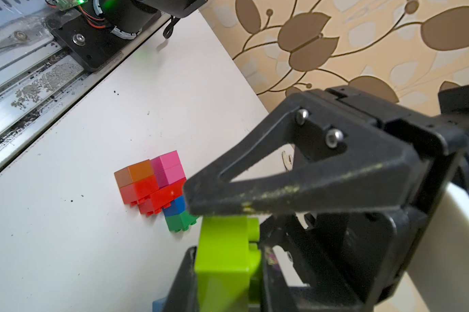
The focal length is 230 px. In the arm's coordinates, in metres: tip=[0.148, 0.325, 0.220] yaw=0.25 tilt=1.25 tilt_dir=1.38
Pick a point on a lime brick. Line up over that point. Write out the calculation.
Lime brick: at (223, 271)
Spot straight below the gripper: (44, 276)
Error right in the picture: about -0.016 m (measured parallel to the ground, though from here the point appears right of the landing spot)
Error up in the picture: about -0.004 m
Picture right, in the arm's axes = (cos(yaw), sin(yaw)) = (cos(0.25), sin(0.25)) = (0.969, 0.247)
Picture up, in the arm's axes = (-sin(yaw), cos(yaw)) = (-0.247, 0.969)
Move = error right * picture right + error up * picture up = -0.016 * (0.969, 0.247) + (-0.004) * (-0.247, 0.969) = (-0.015, -0.008) m
Target = tip + move = (0.148, 0.325) + (-0.015, -0.008) = (0.133, 0.317) m
Length of the move = sqrt((-0.015)^2 + (-0.008)^2) = 0.017 m
Lined up to begin with (within 0.02 m)? 0.017 < 0.02, so yes
